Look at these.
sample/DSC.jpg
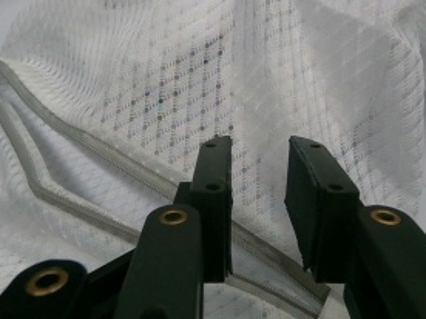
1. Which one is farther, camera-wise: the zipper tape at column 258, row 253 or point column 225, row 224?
zipper tape at column 258, row 253
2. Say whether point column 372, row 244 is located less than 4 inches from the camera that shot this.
Yes.
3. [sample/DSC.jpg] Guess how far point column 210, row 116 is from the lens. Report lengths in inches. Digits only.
5.9
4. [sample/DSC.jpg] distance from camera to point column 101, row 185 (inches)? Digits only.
6.3
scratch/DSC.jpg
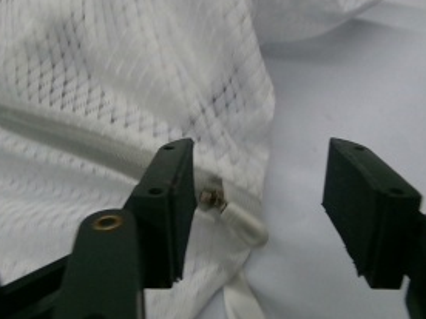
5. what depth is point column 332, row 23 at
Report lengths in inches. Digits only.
7.7
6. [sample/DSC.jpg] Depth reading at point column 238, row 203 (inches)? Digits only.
4.6
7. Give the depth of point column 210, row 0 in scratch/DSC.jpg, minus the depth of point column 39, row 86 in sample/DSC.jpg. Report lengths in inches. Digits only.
-2.1
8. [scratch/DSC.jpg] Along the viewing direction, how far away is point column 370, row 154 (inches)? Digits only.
3.5
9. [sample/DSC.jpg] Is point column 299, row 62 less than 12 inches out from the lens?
Yes.
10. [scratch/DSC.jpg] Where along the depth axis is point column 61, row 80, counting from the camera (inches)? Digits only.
6.4
